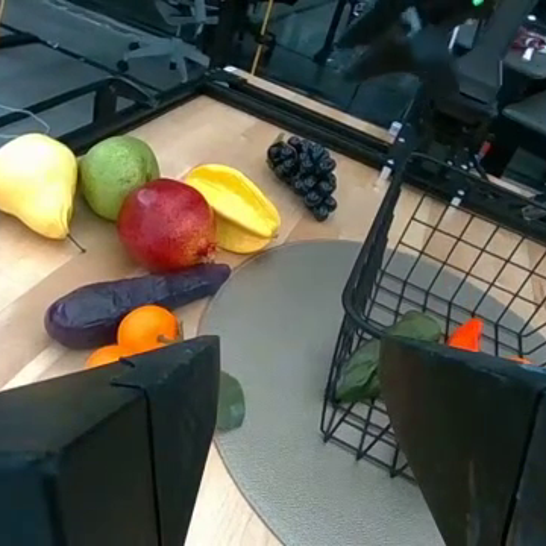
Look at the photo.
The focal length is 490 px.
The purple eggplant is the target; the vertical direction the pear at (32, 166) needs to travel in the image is down.
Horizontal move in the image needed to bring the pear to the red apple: right.
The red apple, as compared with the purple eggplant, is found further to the right in the image.
